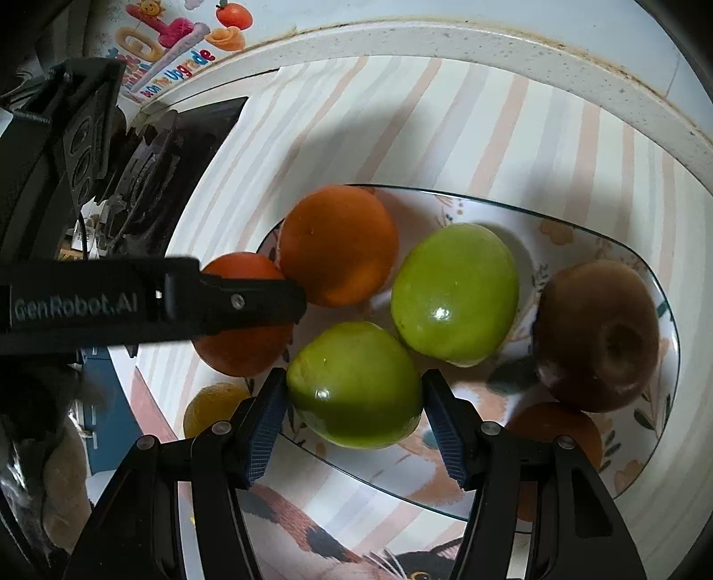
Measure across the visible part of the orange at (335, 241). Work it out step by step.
Real span ≈ 5.7 cm
Opposite edges: (299, 202), (379, 289)
Apparent span = √((379 - 299)² + (289 - 202)²) = 118 px
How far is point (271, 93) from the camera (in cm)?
25.1
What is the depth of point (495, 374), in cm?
12.7
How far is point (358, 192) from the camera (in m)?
0.12
